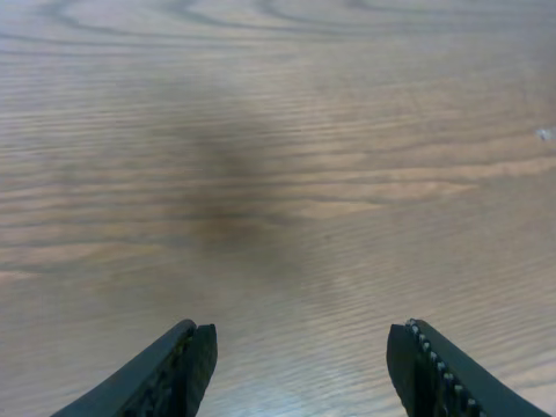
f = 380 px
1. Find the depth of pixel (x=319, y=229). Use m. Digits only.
0.314
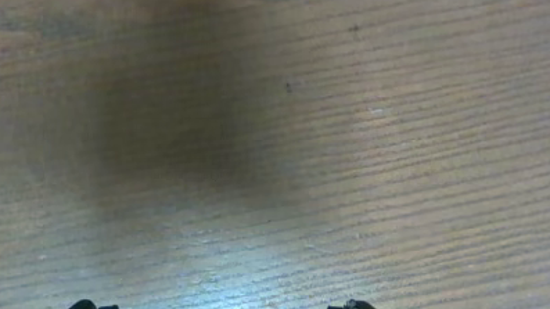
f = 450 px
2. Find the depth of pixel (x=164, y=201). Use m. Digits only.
0.174
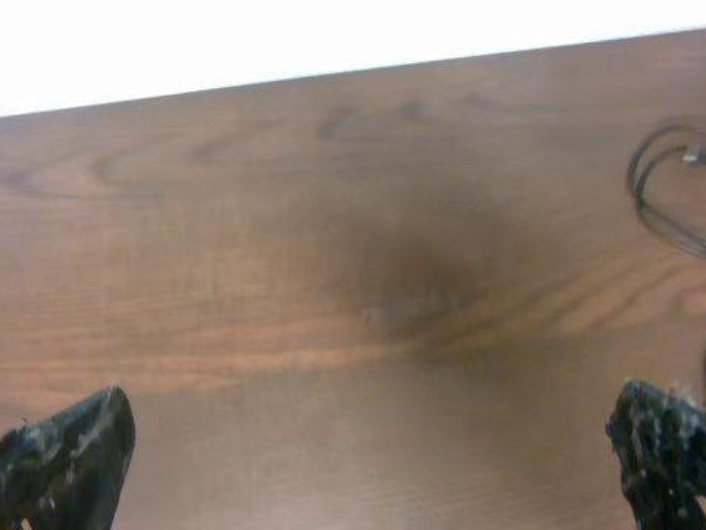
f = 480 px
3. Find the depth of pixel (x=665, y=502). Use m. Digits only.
0.081
